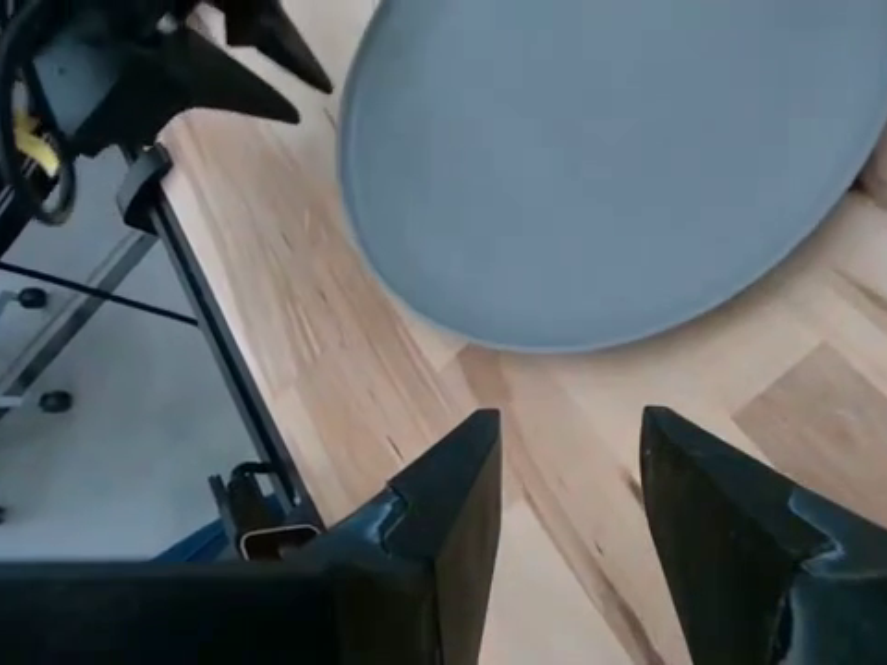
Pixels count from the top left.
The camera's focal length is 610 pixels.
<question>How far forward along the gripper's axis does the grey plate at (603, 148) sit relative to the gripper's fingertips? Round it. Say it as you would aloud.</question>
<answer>nineteen centimetres</answer>
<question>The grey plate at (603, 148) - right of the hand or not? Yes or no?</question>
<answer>yes</answer>
